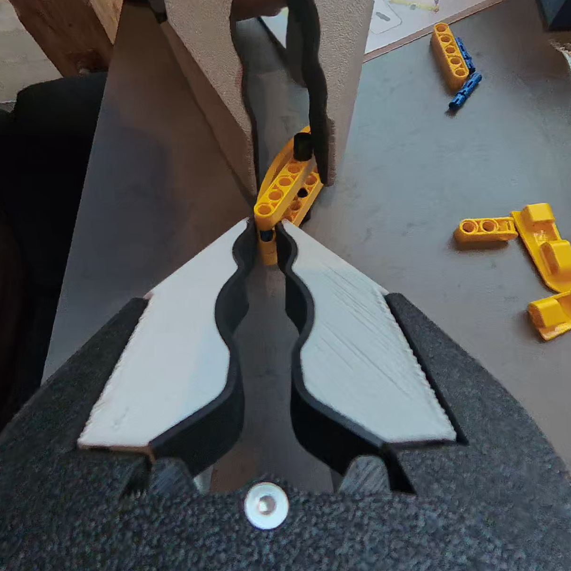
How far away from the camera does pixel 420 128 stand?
0.188 meters

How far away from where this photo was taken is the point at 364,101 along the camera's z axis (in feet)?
0.645

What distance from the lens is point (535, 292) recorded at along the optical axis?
0.524 feet

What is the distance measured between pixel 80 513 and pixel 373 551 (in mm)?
40

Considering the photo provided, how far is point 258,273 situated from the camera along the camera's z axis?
0.563 feet

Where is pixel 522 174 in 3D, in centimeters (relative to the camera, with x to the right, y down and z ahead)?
(10.8, -5.3, 17.6)

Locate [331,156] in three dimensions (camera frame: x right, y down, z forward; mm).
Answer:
(17, -50, 141)

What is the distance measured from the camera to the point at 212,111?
0.128 metres

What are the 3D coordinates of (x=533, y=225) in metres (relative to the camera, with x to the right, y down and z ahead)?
(0.104, -0.027, 0.164)

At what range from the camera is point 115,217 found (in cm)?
18.7

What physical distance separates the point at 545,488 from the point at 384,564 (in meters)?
0.030

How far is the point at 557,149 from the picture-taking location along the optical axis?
0.179m

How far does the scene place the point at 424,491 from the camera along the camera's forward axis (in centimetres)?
6.0

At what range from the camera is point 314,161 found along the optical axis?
0.150m
